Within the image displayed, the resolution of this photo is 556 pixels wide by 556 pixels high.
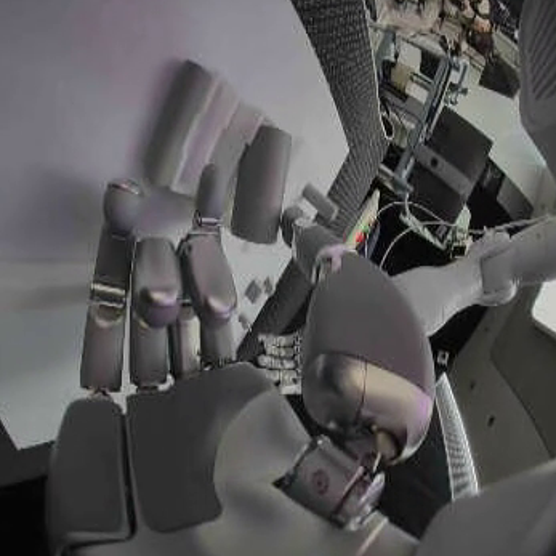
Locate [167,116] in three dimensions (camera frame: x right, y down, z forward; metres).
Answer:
(-0.053, -0.064, 0.084)

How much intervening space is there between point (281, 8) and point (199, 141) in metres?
0.09

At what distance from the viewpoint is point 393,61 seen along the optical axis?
85.8 cm

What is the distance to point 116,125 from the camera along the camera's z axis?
68 mm

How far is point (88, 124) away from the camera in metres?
0.06

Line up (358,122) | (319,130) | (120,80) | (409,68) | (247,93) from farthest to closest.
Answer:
1. (409,68)
2. (358,122)
3. (319,130)
4. (247,93)
5. (120,80)

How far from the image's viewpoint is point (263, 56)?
0.354 ft

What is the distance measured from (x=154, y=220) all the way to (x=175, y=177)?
0.03m

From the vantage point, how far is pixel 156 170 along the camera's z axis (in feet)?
0.30

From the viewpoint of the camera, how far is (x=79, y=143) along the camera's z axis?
0.190ft

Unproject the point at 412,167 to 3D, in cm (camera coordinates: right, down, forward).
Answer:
(76.3, -44.9, 101.8)

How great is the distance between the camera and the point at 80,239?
8.2cm

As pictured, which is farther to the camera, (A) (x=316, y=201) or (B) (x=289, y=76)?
(A) (x=316, y=201)

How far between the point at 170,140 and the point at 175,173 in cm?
1.5

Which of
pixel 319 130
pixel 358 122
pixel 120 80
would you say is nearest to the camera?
pixel 120 80

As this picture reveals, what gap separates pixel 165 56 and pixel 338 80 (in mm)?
195

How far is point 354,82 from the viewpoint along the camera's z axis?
0.22 metres

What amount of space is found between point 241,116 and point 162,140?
50mm

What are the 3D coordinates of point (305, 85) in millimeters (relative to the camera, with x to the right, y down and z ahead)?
(29, -129, 153)

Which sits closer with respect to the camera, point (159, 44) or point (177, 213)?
point (159, 44)

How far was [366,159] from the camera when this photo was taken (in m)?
0.43

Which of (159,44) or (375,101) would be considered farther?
(375,101)

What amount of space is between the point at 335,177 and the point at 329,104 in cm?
12.8
